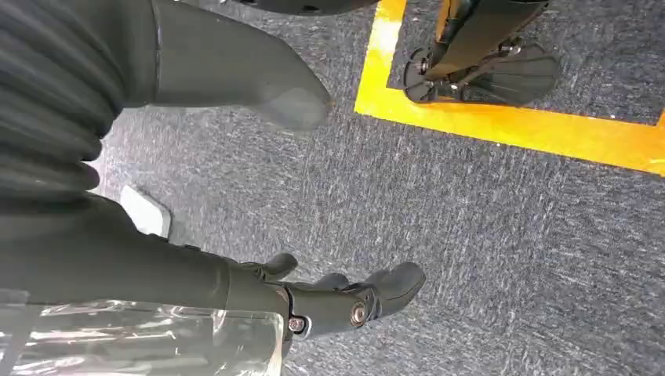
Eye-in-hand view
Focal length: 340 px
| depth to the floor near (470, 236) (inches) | 22.3 |
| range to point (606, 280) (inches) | 18.5 |
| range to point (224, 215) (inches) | 35.6 |
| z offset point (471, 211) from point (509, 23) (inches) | 11.0 |
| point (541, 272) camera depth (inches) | 20.2 |
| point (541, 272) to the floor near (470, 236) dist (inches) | 4.5 |
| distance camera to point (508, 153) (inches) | 20.9 |
